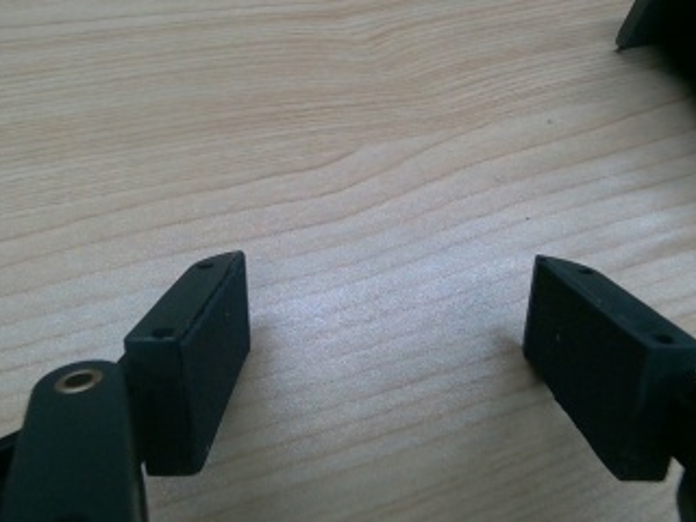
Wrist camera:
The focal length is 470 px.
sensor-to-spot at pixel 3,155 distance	0.13 metres
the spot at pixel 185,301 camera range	0.07 metres
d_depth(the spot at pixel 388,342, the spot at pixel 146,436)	0.04 metres
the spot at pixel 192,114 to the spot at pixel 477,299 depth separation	0.03 metres
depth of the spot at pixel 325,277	0.12 metres
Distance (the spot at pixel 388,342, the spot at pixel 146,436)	0.06 metres
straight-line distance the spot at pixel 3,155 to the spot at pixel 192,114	0.05 metres
